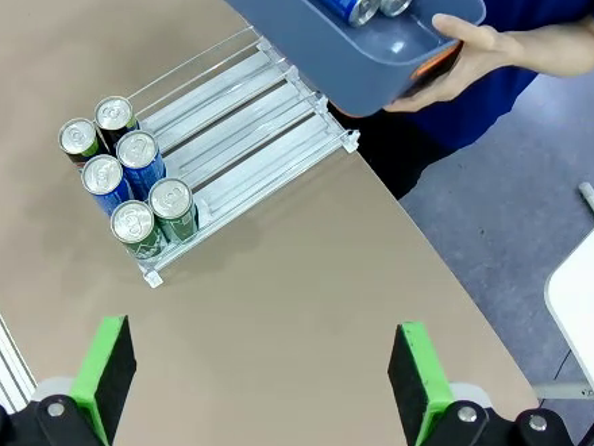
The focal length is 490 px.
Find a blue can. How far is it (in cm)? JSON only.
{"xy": [139, 156], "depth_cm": 58.3}
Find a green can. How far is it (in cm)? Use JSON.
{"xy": [172, 204], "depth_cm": 56.6}
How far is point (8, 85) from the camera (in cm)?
77.3
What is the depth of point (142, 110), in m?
0.762
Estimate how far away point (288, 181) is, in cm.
72.6
